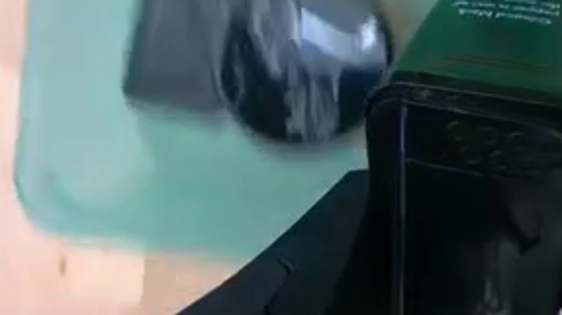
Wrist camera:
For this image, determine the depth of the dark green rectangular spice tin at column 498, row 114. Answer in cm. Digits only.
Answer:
7.7
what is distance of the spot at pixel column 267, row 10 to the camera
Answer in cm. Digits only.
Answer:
17.6
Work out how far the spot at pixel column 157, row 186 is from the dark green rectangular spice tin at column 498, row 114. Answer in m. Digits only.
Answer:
0.224
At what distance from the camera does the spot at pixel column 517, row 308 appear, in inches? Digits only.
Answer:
3.6
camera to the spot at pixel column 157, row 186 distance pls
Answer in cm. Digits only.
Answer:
28.7
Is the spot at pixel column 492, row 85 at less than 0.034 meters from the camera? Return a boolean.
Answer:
false
